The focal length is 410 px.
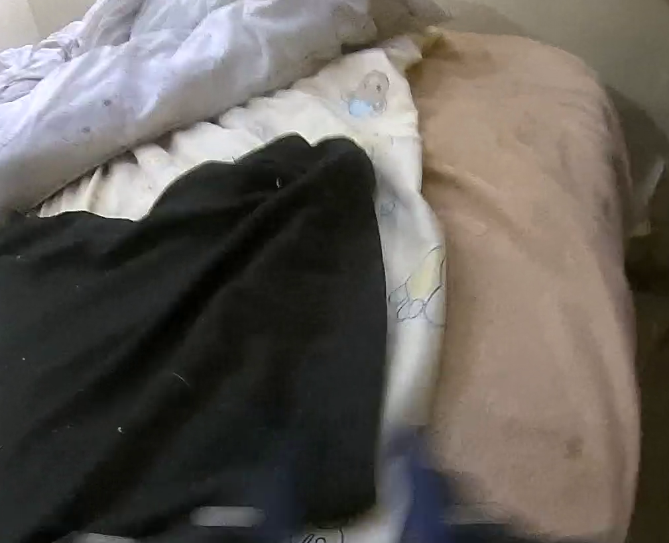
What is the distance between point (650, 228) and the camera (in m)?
0.599

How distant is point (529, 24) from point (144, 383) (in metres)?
0.685

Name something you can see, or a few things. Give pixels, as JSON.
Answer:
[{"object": "cream cartoon-print sheet", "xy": [408, 259]}]

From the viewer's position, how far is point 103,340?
0.476 feet

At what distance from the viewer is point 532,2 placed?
0.478m

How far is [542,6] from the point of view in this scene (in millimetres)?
475

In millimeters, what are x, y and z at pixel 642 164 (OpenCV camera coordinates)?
(520, -207, 539)

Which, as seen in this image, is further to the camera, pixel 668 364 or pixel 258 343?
pixel 668 364

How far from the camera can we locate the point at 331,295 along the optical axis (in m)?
0.156

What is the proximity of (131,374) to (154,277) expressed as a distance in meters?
0.044

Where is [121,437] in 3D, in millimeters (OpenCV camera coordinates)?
(-75, 54, 119)

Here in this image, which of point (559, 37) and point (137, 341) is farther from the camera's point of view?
point (559, 37)

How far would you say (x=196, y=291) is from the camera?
0.504 feet

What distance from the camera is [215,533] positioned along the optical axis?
6.0 cm

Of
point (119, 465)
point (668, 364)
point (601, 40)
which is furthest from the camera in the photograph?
point (668, 364)

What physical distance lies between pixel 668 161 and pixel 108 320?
0.770 meters

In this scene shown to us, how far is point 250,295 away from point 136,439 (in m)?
0.067

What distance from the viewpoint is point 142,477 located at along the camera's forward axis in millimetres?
115
